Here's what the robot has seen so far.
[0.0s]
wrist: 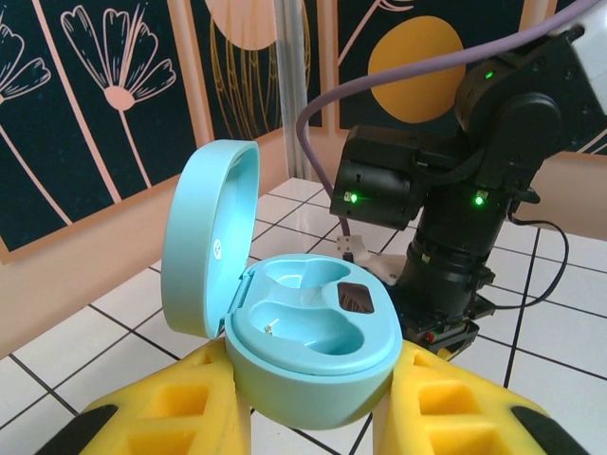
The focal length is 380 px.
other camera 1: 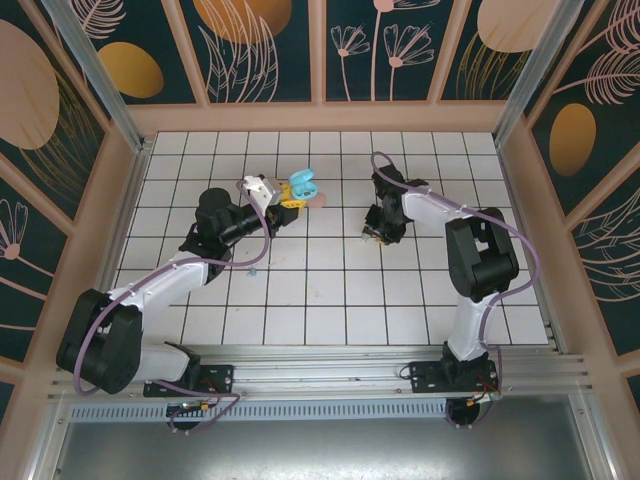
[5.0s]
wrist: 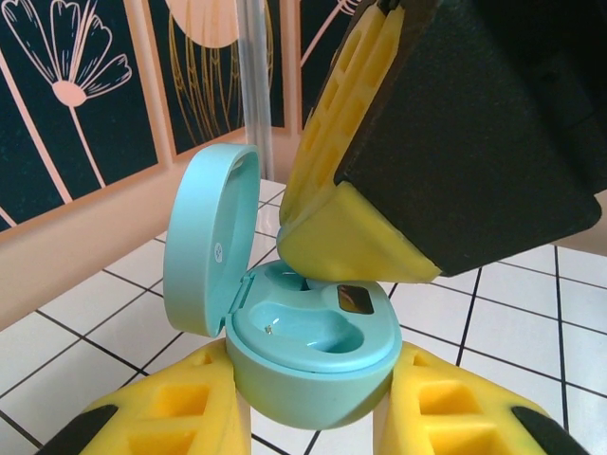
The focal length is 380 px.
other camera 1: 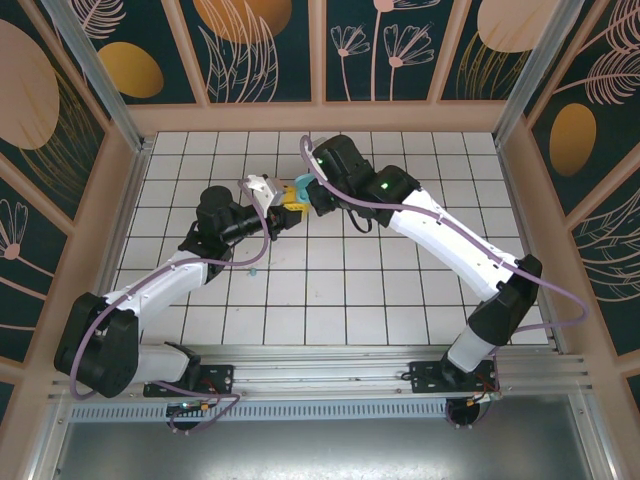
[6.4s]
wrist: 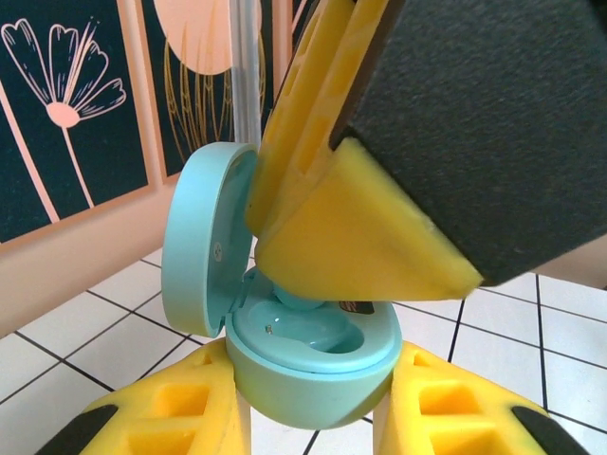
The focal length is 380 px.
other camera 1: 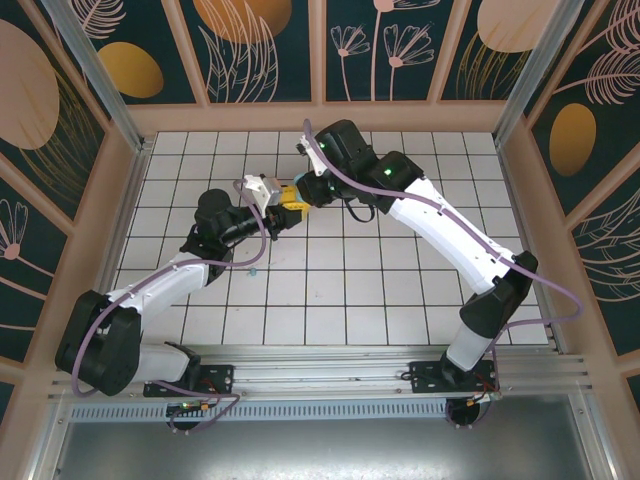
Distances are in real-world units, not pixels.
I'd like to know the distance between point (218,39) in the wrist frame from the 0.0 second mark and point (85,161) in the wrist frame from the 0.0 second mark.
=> 304mm.
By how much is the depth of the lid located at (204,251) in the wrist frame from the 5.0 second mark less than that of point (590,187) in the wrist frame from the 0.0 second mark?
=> 536mm.
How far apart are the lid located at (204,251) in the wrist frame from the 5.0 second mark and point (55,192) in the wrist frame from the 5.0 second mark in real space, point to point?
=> 524mm.
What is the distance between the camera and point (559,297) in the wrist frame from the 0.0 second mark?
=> 469mm.
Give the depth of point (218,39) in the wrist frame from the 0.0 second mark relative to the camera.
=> 623mm.
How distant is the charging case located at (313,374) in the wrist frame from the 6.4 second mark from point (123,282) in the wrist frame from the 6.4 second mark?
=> 579mm.
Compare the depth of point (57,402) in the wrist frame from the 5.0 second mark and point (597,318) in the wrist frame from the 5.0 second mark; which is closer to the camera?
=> Point (57,402) in the wrist frame from the 5.0 second mark.
